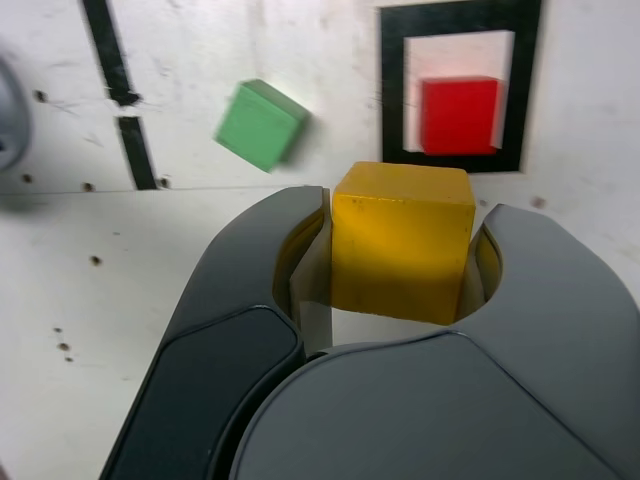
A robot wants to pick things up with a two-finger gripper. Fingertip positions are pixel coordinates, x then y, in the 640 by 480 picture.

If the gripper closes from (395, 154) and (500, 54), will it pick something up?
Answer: Yes

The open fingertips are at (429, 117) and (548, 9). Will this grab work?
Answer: No

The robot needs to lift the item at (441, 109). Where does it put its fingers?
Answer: [[390, 120], [509, 102]]

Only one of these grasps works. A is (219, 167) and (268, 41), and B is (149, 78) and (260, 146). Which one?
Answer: A

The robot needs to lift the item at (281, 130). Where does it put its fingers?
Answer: [[225, 96], [307, 148]]

